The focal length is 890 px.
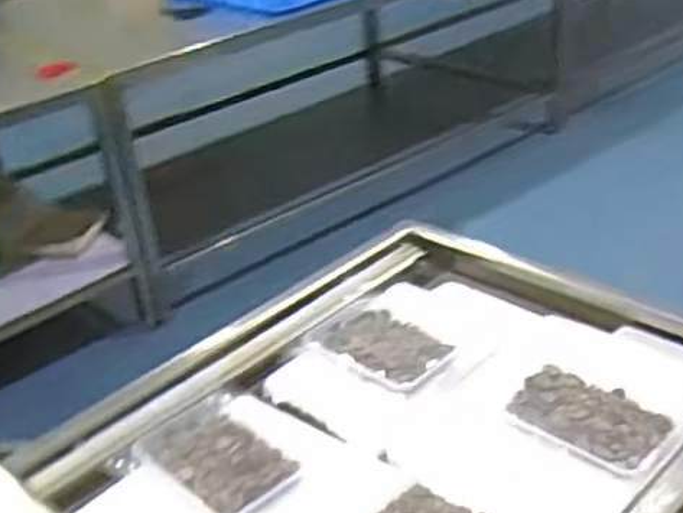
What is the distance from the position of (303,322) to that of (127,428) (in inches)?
10.05

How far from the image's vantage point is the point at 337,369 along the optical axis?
3.169ft

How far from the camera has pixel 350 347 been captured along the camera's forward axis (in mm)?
991

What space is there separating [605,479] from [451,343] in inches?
9.95

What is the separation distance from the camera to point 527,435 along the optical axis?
81.9 centimetres

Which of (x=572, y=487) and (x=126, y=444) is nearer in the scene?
(x=572, y=487)

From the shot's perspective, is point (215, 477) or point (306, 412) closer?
point (215, 477)

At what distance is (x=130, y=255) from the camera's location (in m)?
2.43

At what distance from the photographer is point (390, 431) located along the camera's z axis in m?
0.88

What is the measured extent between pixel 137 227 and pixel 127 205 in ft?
0.39

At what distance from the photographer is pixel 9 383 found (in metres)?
2.44

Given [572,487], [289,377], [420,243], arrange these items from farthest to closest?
[420,243]
[289,377]
[572,487]

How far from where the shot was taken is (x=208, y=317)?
9.014ft

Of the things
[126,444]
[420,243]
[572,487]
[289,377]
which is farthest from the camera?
[420,243]

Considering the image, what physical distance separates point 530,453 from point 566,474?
0.130 ft

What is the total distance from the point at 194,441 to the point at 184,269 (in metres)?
1.82

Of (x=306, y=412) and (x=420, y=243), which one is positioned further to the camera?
(x=420, y=243)

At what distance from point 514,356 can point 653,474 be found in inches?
8.35

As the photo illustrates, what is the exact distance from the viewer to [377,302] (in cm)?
106.2

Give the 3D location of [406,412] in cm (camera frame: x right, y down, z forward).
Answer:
(6.7, 16.1, 90.0)

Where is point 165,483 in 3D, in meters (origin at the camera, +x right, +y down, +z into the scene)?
(-0.164, 0.212, 0.809)

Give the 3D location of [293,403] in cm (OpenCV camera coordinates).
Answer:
(-5.1, 15.8, 93.8)

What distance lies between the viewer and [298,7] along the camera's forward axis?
2559 millimetres
